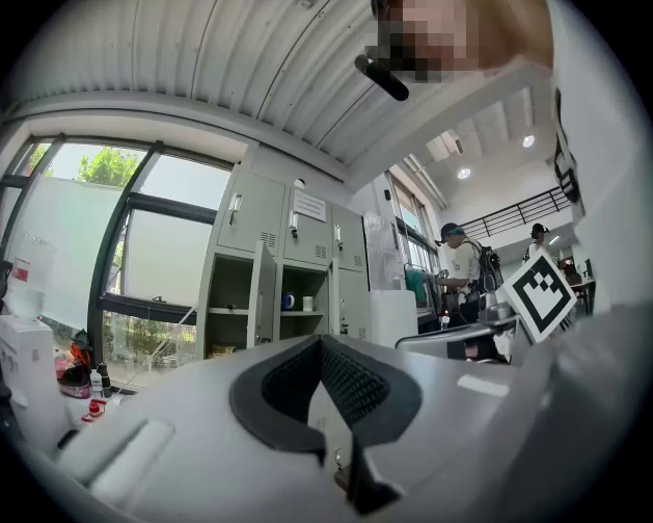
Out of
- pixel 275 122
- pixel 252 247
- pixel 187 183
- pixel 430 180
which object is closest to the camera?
pixel 252 247

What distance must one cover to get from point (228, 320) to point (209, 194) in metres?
1.220

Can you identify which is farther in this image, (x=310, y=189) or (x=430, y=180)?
(x=430, y=180)

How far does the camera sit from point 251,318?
36.5cm

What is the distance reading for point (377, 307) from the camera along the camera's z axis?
96.0 centimetres

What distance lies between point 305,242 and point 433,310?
2.317m

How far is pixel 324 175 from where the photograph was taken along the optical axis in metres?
1.804

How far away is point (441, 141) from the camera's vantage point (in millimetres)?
3487

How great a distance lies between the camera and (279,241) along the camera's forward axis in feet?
2.314

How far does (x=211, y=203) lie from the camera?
121.1cm

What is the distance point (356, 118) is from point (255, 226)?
1.623 m

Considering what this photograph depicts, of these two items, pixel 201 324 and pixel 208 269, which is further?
pixel 208 269

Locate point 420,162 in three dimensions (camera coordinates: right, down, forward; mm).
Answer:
(3236, -3356, 4359)

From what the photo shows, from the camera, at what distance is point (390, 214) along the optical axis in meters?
2.697

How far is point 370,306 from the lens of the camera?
38.60 inches

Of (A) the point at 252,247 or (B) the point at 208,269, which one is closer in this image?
(B) the point at 208,269

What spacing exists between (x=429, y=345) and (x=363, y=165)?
207.0 centimetres

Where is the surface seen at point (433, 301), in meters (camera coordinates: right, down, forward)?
(1.708, 0.633, 2.196)

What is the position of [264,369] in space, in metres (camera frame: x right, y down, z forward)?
(-0.029, 0.051, 0.062)

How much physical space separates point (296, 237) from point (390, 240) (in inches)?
38.99

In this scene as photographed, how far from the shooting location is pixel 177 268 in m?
0.959

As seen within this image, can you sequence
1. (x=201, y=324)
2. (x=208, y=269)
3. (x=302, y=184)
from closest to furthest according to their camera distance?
(x=201, y=324) → (x=208, y=269) → (x=302, y=184)

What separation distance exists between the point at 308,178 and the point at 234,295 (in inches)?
56.56
